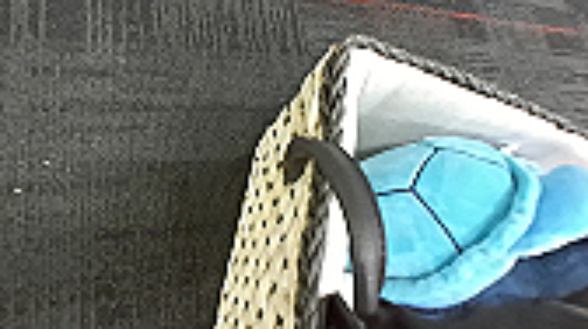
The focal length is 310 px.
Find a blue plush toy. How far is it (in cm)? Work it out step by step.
Pixel: (477, 215)
Edge pixels: (469, 140), (492, 282)
Size in the image = sqrt((492 - 469)^2 + (282 - 140)^2) = 144 px
Real size ≈ 8.7 cm
Distance = focal length * real size / size in the image = 310 * 8.7 / 144 = 18.7 cm
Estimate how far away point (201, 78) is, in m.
0.339
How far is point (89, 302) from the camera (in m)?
0.252
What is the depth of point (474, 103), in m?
0.215
